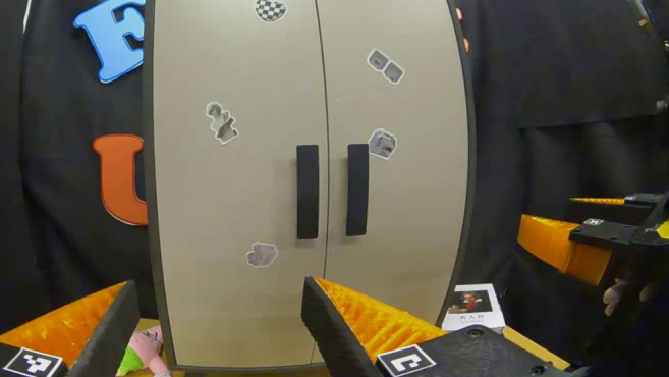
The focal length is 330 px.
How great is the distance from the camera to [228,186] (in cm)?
45.9

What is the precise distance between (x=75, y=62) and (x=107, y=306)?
1075 mm

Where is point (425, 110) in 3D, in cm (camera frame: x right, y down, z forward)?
(15.5, -13.5, 51.0)

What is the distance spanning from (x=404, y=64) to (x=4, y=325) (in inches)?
52.96

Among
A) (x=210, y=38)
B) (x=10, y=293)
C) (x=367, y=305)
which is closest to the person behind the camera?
(x=367, y=305)

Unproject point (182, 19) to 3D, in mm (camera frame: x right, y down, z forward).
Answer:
(-213, -290, 389)

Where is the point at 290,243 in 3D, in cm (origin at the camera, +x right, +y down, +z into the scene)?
(-6.5, 9.8, 50.6)

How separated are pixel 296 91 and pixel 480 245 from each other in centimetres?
92.9

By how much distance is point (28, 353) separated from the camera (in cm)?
5.3

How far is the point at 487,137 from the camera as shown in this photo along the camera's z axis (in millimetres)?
1046

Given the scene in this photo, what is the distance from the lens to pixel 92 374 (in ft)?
0.221

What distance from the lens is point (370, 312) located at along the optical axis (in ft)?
0.425

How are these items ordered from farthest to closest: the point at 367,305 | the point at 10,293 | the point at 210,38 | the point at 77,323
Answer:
1. the point at 10,293
2. the point at 210,38
3. the point at 367,305
4. the point at 77,323

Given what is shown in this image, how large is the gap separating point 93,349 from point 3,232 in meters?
1.049

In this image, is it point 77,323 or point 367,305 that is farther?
point 367,305

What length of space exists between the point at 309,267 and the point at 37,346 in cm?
47.1

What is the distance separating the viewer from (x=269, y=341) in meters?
0.537

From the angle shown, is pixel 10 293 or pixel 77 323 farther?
pixel 10 293

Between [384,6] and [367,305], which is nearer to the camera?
[367,305]

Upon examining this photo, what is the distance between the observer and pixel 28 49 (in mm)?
620

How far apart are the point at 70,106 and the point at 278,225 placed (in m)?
0.844

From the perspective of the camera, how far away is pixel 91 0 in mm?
695

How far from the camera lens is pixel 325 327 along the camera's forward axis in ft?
0.428
